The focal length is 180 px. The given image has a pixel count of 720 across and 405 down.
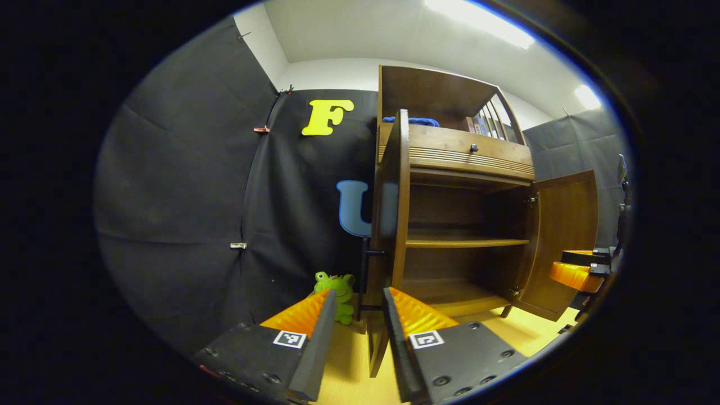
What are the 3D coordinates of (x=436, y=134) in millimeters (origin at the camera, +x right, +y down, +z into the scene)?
(233, -241, 466)

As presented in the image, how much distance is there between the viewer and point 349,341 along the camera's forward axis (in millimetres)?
436

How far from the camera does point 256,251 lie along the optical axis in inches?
32.71

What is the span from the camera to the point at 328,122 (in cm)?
95.7

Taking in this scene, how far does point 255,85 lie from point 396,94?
794 mm

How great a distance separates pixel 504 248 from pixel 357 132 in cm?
100.7

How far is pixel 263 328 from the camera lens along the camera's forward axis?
0.064 metres

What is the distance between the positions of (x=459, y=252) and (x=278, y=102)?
1488 millimetres

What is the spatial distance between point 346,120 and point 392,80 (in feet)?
1.329

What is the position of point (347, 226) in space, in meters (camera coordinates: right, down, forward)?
(-0.056, 0.121, 0.913)

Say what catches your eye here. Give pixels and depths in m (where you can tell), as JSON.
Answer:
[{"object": "dark bar handle", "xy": [364, 278]}, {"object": "bright ceiling light", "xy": [478, 19]}, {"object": "green plush frog", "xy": [337, 284], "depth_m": 0.554}]

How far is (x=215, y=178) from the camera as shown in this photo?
23.16 inches

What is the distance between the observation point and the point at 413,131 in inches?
18.68

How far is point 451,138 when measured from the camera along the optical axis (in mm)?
459

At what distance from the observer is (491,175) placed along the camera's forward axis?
1.443ft

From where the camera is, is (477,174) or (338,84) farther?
(338,84)

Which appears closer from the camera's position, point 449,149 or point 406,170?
point 406,170
